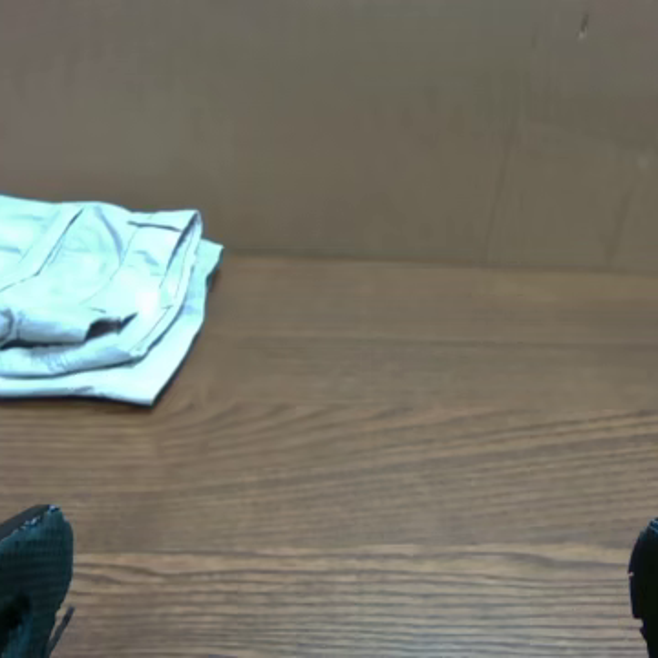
Question: How far do the arm's fingertips sit from the off-white cloth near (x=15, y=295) (cm)? Roughly is fine.
Answer: Around 41 centimetres.

